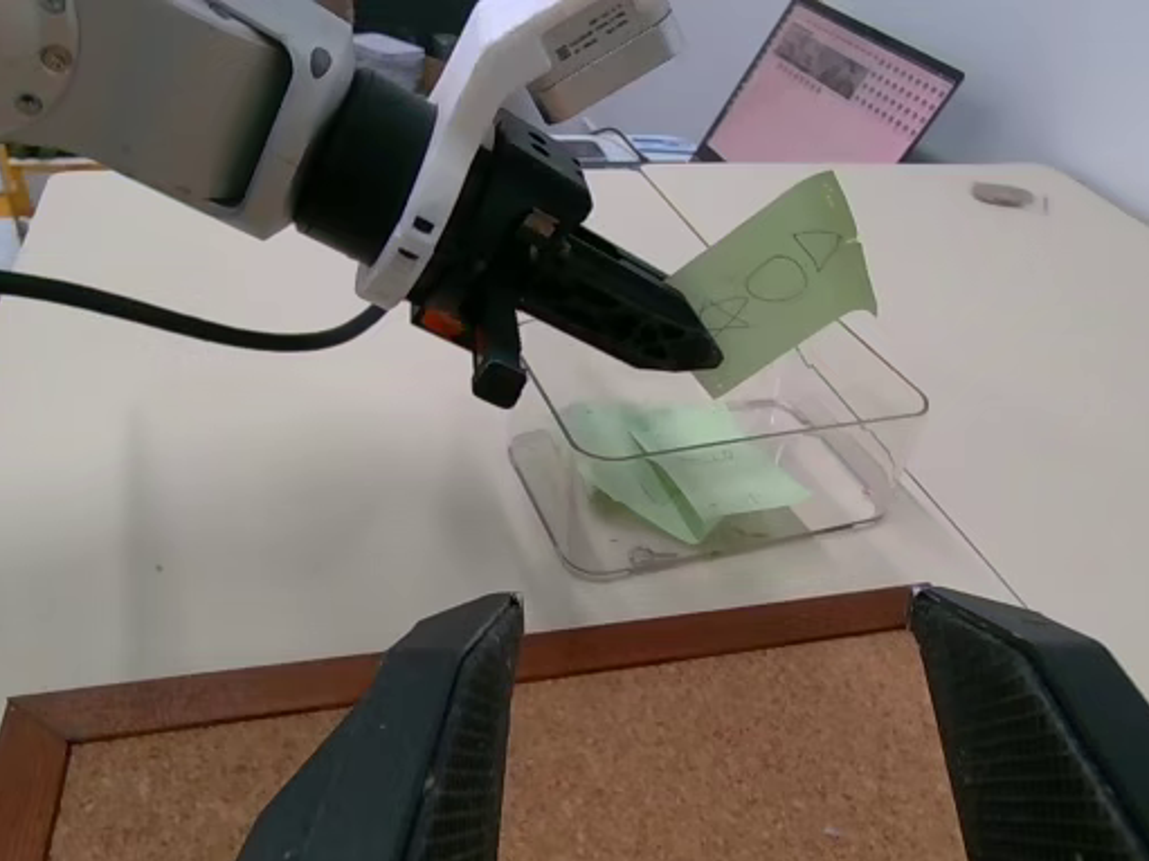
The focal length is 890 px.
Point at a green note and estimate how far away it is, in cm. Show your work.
Location: (788, 270)
Opposite edges: (702, 320), (855, 238)
Apparent size = √((855 − 702)² + (320 − 238)²) = 174 px
Actual size ≈ 5.5 cm
Depth = focal length × actual size ÷ apparent size = 890 × 5.5 ÷ 174 = 28.1 cm
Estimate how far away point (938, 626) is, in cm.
9.5
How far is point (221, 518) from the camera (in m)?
0.321
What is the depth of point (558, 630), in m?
0.288
